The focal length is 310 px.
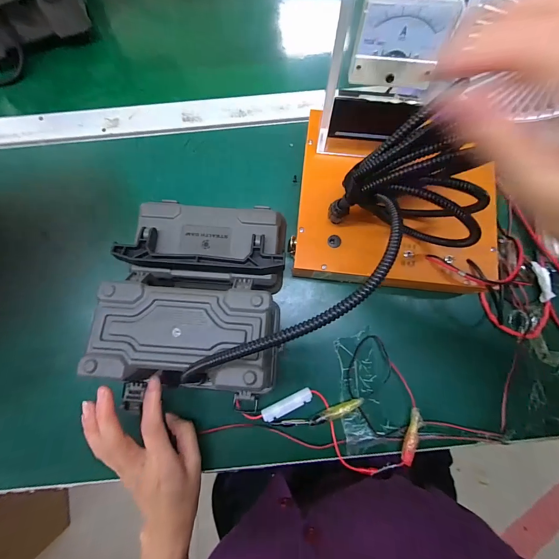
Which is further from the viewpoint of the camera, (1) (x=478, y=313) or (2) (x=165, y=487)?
(1) (x=478, y=313)

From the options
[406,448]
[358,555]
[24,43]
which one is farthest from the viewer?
[24,43]

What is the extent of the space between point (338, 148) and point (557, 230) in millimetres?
221

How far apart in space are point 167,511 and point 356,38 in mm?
421

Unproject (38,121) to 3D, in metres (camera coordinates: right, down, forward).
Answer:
(-0.318, -0.208, 0.386)

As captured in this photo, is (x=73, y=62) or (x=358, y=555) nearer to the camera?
(x=358, y=555)

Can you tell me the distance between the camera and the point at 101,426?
25.7 cm

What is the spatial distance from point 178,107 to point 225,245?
213 mm

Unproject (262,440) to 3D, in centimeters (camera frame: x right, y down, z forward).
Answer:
(-1.9, 17.5, 34.8)

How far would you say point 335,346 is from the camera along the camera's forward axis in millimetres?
353

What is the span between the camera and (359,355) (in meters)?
0.352

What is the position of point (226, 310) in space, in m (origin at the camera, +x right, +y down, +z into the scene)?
(-0.047, 0.027, 0.274)

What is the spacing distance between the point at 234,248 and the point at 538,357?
0.355 m

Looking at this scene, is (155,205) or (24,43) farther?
(24,43)

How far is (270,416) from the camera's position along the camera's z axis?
327 millimetres

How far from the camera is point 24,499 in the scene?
0.832 metres

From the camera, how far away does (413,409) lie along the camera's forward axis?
33.5 cm

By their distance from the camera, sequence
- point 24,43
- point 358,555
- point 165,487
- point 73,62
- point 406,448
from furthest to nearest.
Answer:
point 73,62 → point 24,43 → point 406,448 → point 165,487 → point 358,555

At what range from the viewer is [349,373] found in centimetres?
34.9

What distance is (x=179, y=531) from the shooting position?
29.4cm

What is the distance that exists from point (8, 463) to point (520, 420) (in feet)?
1.940

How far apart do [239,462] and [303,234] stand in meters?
0.252

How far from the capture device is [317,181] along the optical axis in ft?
1.030
